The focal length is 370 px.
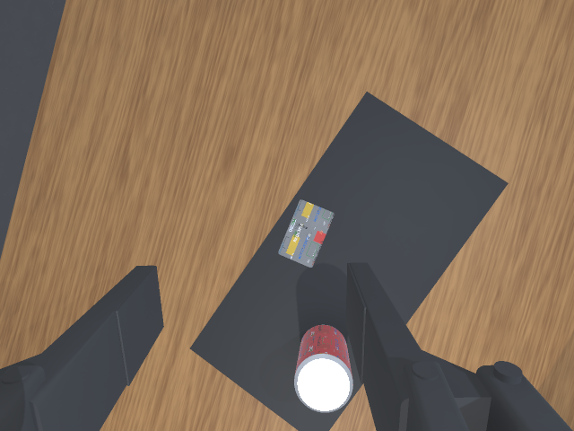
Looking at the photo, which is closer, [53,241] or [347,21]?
[347,21]

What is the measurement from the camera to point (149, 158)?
56.5 centimetres

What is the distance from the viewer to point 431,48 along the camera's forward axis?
0.52 meters

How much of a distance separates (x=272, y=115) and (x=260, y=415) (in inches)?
17.27

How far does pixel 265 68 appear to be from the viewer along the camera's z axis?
0.55m

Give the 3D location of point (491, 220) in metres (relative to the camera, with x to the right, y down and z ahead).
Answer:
(0.282, 0.007, 0.515)

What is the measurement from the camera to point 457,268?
1.704ft

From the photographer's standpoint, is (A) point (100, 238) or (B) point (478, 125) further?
(A) point (100, 238)

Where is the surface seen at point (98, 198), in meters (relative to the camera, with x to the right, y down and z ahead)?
(-0.290, -0.025, 0.573)

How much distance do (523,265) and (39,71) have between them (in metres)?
1.75

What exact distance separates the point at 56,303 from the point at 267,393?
35.3 centimetres

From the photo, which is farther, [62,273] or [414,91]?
[62,273]

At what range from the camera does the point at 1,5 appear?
1.50m

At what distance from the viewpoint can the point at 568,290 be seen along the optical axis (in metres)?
0.51

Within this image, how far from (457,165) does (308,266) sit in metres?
0.25

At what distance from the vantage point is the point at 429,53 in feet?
1.72

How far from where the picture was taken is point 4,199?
1494mm
